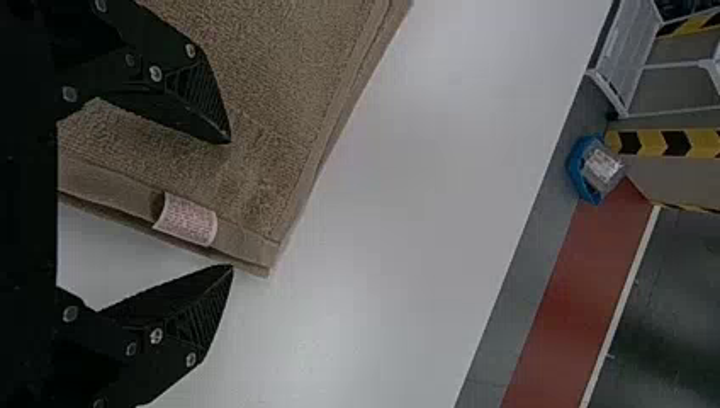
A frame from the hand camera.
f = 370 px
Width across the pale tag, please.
0.019 metres
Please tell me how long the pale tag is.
0.026 metres
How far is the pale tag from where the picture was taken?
0.174 metres
